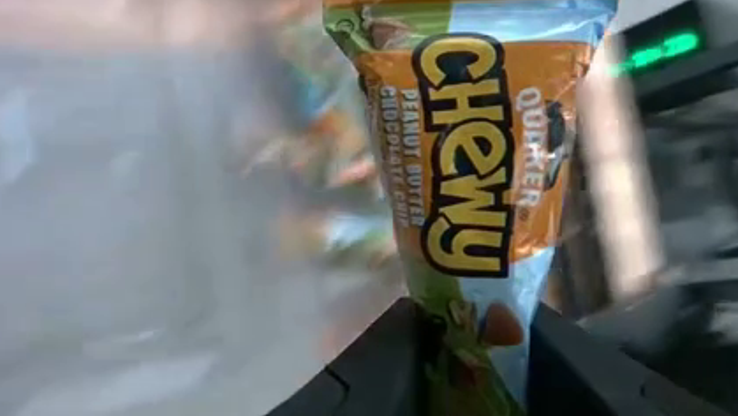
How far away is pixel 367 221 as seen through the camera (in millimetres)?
412

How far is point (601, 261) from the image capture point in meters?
0.540

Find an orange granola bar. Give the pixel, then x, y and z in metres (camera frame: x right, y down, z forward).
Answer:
(471, 138), at (0.014, -0.010, 0.080)

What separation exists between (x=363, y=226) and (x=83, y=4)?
213 mm

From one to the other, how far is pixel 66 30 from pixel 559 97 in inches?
12.84

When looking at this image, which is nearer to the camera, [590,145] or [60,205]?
[60,205]

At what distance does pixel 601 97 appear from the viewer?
601mm

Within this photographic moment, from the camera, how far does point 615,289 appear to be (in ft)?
1.773

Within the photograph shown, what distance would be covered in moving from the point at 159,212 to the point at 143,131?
4.8 cm

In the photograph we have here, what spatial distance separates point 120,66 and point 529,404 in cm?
32.3

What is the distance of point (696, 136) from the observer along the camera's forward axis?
5.665 feet

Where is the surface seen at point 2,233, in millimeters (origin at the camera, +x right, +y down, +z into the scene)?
(-179, 13, 296)

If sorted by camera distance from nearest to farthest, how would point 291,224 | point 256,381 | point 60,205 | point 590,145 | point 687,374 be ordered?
point 60,205 → point 256,381 → point 291,224 → point 687,374 → point 590,145

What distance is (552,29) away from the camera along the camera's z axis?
0.078m

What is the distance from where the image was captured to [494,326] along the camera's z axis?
3.27 inches

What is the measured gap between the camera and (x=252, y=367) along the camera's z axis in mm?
349

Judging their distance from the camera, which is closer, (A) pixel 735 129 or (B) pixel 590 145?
(B) pixel 590 145

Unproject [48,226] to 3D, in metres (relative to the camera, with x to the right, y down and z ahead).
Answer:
(-0.163, 0.010, 0.307)
